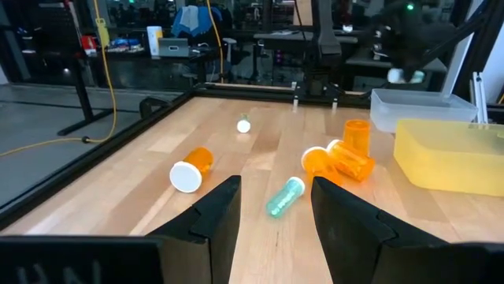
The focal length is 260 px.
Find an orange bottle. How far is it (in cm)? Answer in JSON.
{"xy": [190, 170], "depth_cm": 35.0}
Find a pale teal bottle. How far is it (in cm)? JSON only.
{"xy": [291, 192], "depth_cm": 33.5}
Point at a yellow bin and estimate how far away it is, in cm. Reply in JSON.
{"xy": [468, 170], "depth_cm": 34.7}
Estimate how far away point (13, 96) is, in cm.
334.9
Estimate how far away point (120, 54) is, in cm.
197.4
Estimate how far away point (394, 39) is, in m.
0.477
